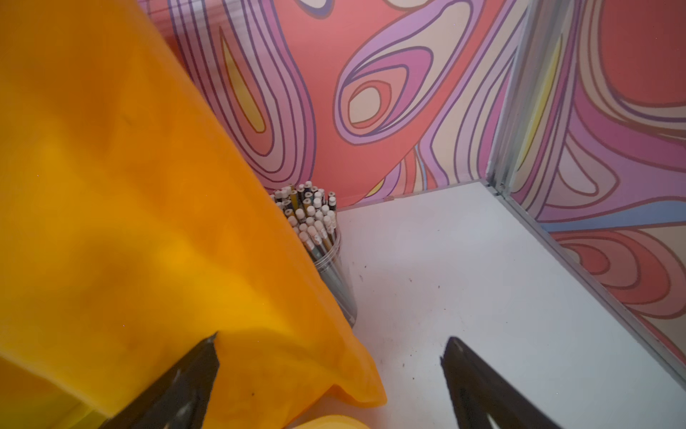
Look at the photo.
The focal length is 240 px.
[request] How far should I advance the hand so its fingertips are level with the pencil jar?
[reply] 14.2 cm.
